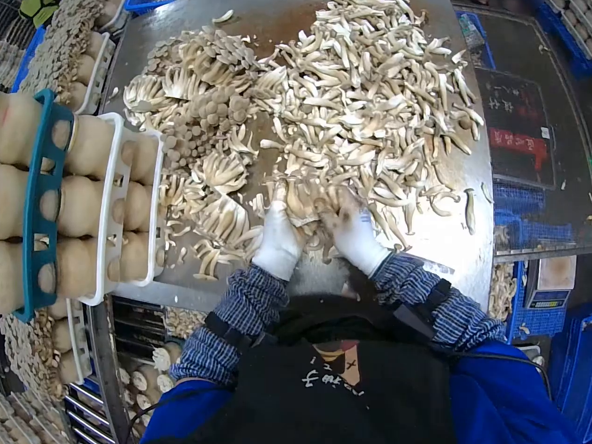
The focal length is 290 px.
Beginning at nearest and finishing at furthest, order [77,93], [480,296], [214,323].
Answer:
1. [214,323]
2. [480,296]
3. [77,93]

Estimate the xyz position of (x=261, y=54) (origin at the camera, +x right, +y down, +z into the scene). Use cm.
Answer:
(-9.5, -50.2, 74.7)

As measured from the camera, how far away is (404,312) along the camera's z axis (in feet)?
1.208

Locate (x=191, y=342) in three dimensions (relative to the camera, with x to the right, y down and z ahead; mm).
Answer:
(-157, 182, 386)

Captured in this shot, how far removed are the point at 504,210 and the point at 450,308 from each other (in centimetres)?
79.5

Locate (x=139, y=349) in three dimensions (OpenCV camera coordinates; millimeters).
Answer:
(-1010, 816, 1517)

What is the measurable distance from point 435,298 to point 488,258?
345 mm

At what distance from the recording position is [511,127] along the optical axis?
2.225ft

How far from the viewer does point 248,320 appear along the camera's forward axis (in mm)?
397

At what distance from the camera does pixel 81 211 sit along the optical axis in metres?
0.453

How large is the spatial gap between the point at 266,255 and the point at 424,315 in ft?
0.832

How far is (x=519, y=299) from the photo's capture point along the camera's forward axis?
3.012ft

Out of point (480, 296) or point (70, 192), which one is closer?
point (70, 192)

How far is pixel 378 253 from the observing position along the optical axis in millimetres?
435

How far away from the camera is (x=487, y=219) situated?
0.591 meters

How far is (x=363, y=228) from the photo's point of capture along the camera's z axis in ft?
1.428

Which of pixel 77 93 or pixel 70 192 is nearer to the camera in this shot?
pixel 70 192

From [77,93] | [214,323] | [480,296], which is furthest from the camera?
[77,93]

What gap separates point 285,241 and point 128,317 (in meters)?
1.503

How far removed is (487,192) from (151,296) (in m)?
0.964

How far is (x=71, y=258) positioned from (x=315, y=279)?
554 millimetres

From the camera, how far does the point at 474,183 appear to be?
60.6 cm
